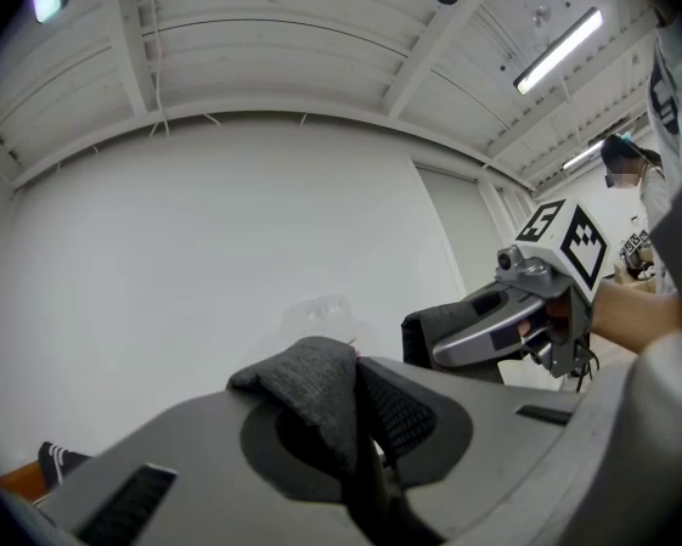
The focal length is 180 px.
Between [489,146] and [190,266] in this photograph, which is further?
[489,146]

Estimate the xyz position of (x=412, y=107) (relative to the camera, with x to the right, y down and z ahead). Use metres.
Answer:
(0.677, -1.567, 1.307)

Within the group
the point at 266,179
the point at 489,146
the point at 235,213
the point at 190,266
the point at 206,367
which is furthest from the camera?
the point at 489,146

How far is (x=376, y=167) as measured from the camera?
125.5 centimetres

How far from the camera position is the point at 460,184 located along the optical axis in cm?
195.6

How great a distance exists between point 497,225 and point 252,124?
3035mm

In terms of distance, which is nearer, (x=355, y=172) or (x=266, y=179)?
(x=266, y=179)

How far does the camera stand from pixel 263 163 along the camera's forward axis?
96.9cm

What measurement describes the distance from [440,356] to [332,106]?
1.604 meters

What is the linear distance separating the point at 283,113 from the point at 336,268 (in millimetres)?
1339

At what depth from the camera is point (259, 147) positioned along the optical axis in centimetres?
99.4

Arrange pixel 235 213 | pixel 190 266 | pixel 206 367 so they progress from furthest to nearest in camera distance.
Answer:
1. pixel 235 213
2. pixel 190 266
3. pixel 206 367

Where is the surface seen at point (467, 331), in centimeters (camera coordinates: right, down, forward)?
(10.9, 5.1, 13.7)

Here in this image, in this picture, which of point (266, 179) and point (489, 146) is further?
point (489, 146)

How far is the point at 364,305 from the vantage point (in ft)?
3.004

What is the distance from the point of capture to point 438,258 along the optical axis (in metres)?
1.186

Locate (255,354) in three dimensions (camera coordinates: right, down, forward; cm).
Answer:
(-36.1, 34.8, 70.4)

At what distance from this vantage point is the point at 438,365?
5.77 inches

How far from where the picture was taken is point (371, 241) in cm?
103.9

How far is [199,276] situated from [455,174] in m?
2.760

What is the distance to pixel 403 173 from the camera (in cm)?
134.2

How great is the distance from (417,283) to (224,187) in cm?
124.6

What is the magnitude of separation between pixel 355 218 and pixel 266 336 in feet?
2.584
